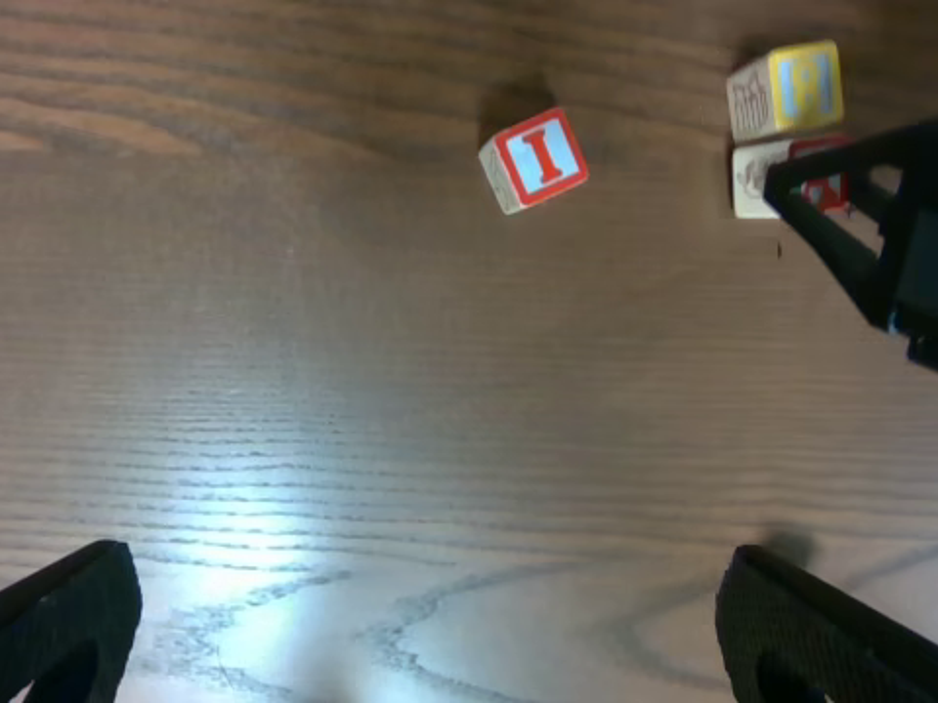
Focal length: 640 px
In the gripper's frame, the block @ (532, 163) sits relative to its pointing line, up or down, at 3.0 centimeters up.
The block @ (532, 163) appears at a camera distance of 24.2 centimeters.
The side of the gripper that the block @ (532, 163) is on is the right.
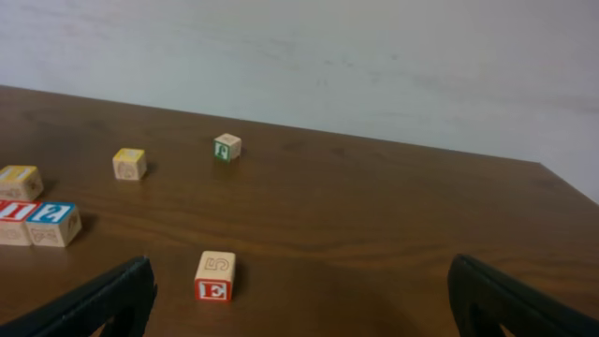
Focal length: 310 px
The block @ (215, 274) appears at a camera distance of 25.5 centimeters.
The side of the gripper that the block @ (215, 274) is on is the left.
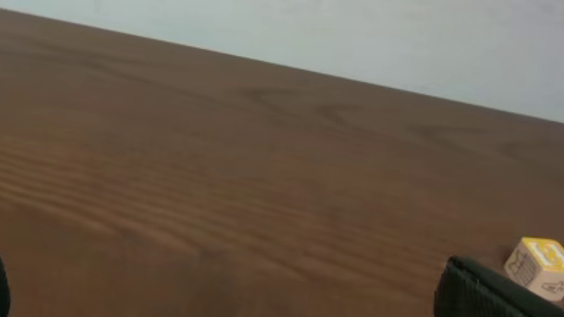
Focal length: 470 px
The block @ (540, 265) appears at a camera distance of 31.7 centimeters.
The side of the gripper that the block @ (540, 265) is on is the right.
